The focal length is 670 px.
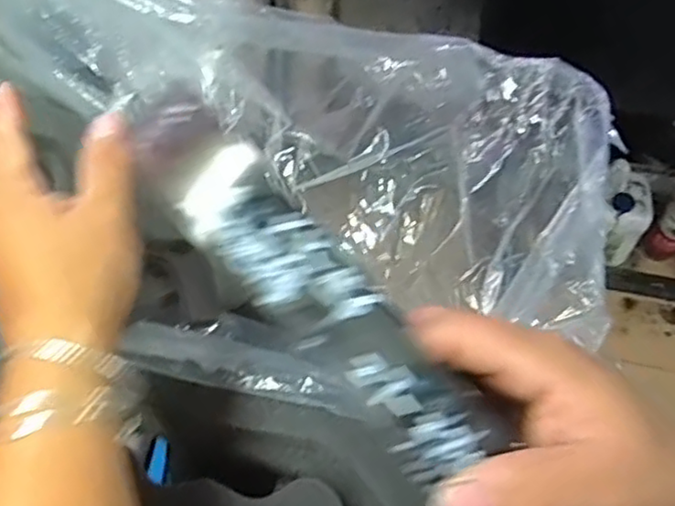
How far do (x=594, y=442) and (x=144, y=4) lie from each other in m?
0.417

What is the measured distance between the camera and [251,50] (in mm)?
530

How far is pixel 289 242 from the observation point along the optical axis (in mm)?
229

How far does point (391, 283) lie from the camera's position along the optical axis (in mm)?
595

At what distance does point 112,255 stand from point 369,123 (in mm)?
299

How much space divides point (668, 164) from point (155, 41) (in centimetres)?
173.8

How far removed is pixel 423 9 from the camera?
1.641 meters

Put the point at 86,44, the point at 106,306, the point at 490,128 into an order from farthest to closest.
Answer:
1. the point at 490,128
2. the point at 86,44
3. the point at 106,306

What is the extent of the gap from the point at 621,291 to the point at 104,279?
177.1 centimetres

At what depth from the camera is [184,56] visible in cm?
51.7

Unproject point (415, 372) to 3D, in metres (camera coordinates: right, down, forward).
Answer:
(0.027, 0.041, 0.230)

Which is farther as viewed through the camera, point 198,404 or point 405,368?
point 198,404

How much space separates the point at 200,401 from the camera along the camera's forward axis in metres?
0.411

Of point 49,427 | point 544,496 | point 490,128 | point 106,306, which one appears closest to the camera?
point 544,496

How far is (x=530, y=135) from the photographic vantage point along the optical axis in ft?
1.940

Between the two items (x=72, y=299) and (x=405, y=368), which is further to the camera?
(x=72, y=299)

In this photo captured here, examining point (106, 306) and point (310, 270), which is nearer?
point (310, 270)

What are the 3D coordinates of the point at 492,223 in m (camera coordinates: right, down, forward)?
(0.139, -0.026, 0.607)

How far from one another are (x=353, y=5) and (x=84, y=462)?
1616mm

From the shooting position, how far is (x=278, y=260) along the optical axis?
9.02 inches

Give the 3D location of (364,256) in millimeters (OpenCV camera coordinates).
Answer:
(24, 3, 589)

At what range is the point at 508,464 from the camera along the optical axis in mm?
226

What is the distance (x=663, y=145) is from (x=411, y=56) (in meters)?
1.686
